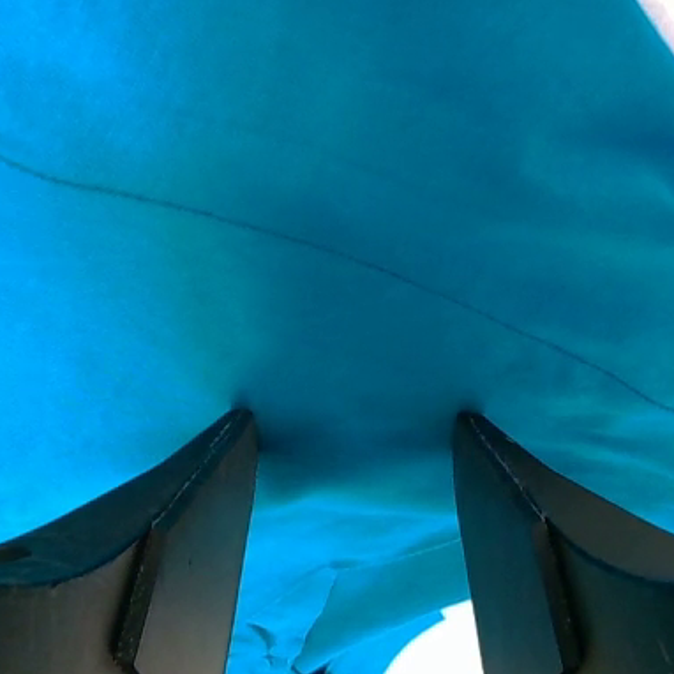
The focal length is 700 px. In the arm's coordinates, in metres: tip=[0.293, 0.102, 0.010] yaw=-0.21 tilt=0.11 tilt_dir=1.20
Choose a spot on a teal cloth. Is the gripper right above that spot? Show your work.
Teal cloth: pixel (355, 173)
Where the gripper would land: (352, 419)
Gap right in the picture ≈ 0.002 m
Gap up in the picture ≈ 0.060 m
Picture right, in the arm's axes = (cos(yaw), sin(yaw)) = (cos(-0.21), sin(-0.21)) = (0.978, -0.208)
Picture up, in the arm's axes = (-sin(yaw), cos(yaw)) = (0.208, 0.978)
Move = gap right · picture right + gap up · picture up = 0.002 · (0.978, -0.208) + 0.060 · (0.208, 0.978) = (0.014, 0.058) m
Goal = tip + move = (0.293, 0.102) + (0.014, 0.058) = (0.307, 0.160) m
Length of the move = √(0.014² + 0.058²) = 0.060 m
Lined up (within 0.02 m)? 0.060 ≥ 0.02, so no
